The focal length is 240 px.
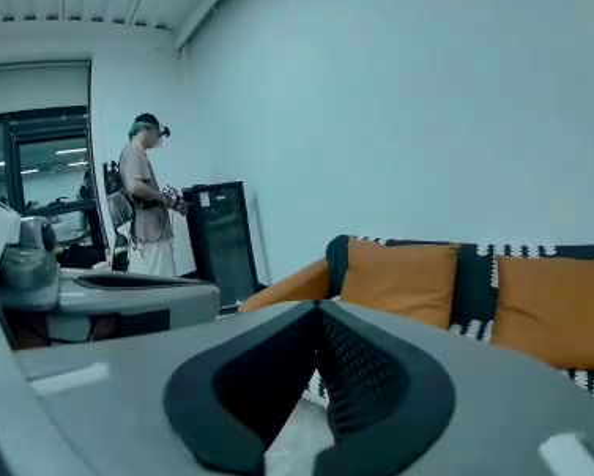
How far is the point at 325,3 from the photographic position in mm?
974

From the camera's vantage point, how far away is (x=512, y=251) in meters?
0.715

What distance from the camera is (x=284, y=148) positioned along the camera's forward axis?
1.544 metres

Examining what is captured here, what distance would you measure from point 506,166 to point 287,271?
5.204 feet

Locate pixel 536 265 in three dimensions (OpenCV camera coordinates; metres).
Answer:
(0.803, 0.133, 0.593)

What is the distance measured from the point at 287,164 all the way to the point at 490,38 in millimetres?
1333

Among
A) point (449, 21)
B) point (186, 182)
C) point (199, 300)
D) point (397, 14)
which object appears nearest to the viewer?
point (199, 300)

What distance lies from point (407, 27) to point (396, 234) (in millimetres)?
1001

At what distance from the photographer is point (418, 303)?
2.688 feet

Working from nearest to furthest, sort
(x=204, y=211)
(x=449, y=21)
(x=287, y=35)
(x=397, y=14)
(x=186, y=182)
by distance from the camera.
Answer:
1. (x=449, y=21)
2. (x=397, y=14)
3. (x=287, y=35)
4. (x=204, y=211)
5. (x=186, y=182)

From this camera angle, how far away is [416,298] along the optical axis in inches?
32.58

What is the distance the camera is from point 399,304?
86.5 cm

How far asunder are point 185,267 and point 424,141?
2.598 meters

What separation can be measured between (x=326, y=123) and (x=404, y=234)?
0.742 metres

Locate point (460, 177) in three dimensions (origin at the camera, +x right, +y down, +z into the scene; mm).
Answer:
(675, -232, 826)

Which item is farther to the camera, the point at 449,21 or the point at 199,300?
the point at 449,21

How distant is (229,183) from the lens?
1.830m

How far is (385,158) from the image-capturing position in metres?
1.050

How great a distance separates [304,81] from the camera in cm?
125.3

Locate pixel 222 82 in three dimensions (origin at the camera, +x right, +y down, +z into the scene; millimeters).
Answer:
(-735, -1427, 1919)

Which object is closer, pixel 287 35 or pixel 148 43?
pixel 287 35

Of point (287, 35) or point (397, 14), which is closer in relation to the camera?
point (397, 14)

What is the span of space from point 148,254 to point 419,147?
67.86 inches
